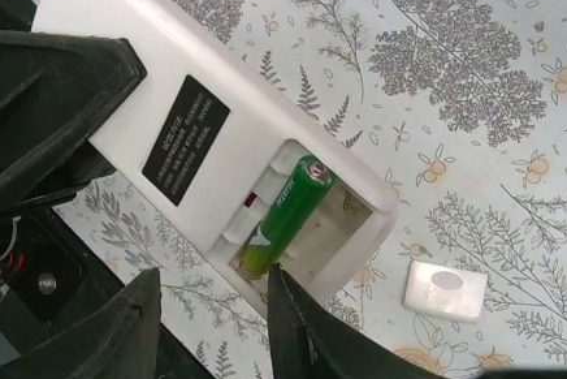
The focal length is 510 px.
The Euclidean distance from the gripper fingertips to the small green cylindrical battery located at (x=312, y=179) is 43 mm.
Counting only the direction the gripper points, the black label located at (x=197, y=117) is ahead of the jaw tips by 32 mm.
